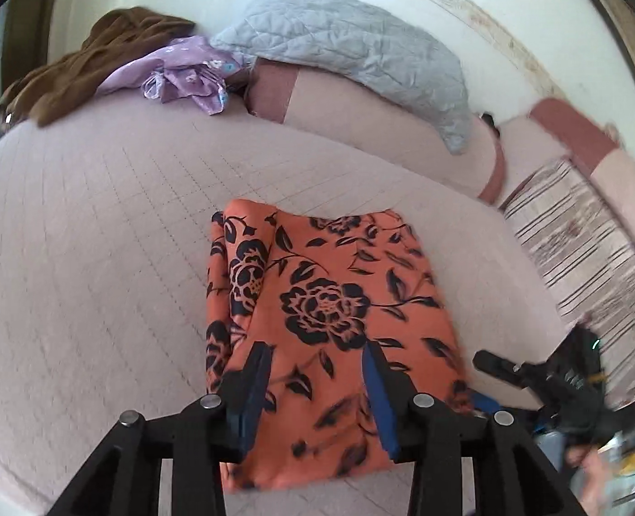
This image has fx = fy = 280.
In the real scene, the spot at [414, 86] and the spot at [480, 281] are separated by forty-seven centimetres, point to point.
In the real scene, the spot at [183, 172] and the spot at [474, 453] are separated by forty-three centimetres, point to point.
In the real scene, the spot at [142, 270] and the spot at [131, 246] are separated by four centimetres, point to point.
